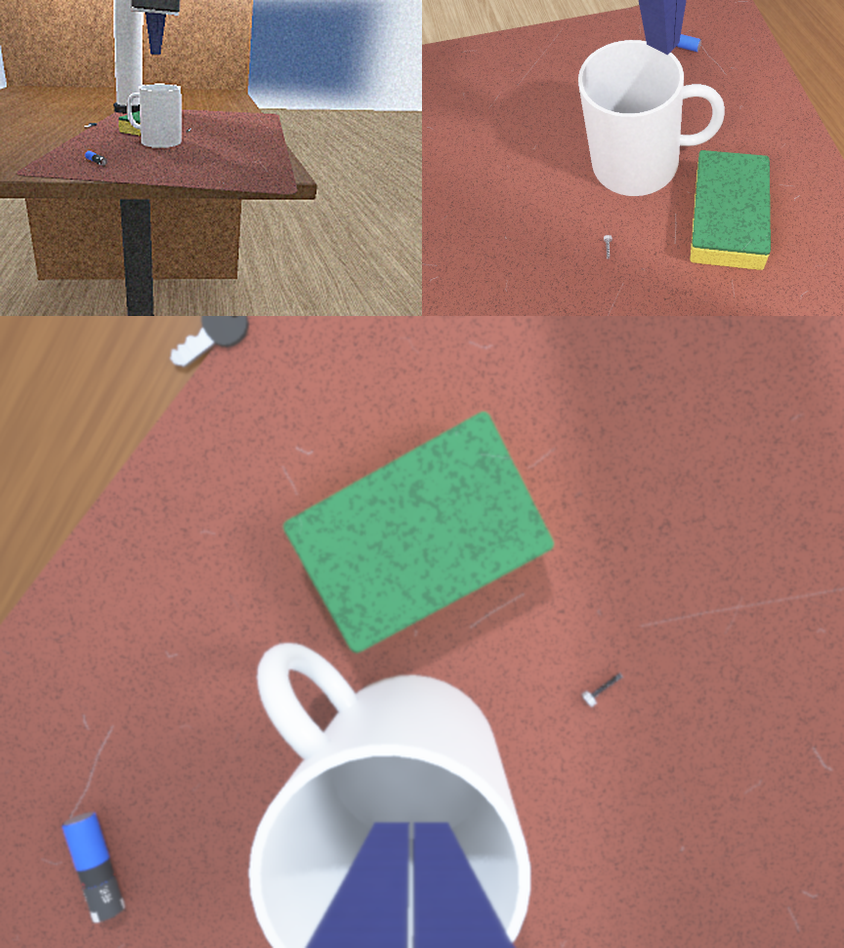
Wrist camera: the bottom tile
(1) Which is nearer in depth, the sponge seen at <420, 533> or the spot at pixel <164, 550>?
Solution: The sponge seen at <420, 533> is nearer.
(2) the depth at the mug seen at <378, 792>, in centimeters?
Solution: Close to 28.2 centimeters.
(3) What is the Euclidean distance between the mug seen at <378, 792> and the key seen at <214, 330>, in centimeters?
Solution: Close to 21.9 centimeters.
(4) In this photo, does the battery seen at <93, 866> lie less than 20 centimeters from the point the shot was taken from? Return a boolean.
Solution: False
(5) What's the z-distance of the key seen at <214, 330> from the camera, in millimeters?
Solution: About 264 millimeters.
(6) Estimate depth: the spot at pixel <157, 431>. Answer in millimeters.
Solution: Approximately 273 millimeters.
